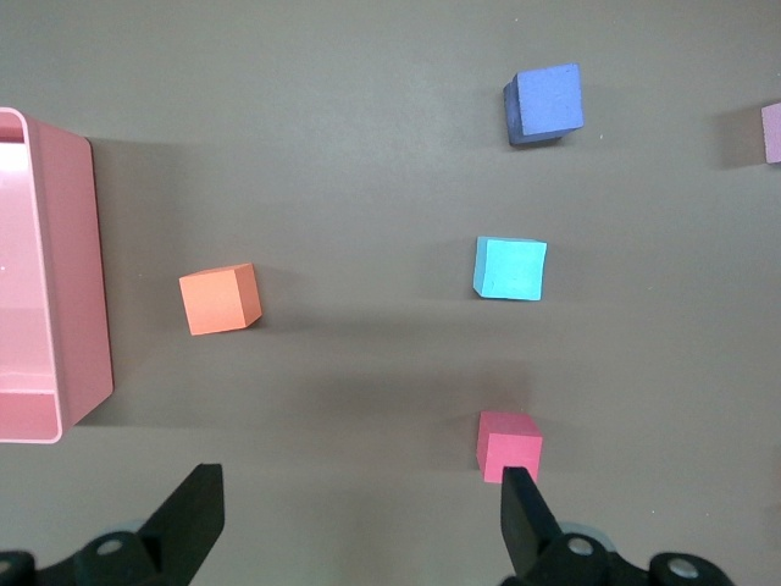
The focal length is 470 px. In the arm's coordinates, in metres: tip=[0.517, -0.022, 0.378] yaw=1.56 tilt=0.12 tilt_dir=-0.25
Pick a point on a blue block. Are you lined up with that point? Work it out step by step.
Blue block: pixel (543, 100)
Spot straight below the gripper: (394, 283)
Error right in the image ≈ 0.147 m
Error up in the image ≈ 0.183 m
Image right, in the arm's axes = (cos(yaw), sin(yaw)) = (cos(1.56), sin(1.56)) = (0.011, 1.000)
Image up, in the arm's axes = (-sin(yaw), cos(yaw)) = (-1.000, 0.011)
Move = error right · image right + error up · image up = 0.147 · (0.011, 1.000) + 0.183 · (-1.000, 0.011) = (-0.181, 0.149) m
Target = tip + move = (0.517, -0.022) + (-0.181, 0.149) = (0.336, 0.127) m
Length of the move = √((-0.181)² + 0.149²) = 0.234 m
Lined up (within 0.02 m)? 0.234 ≥ 0.02, so no
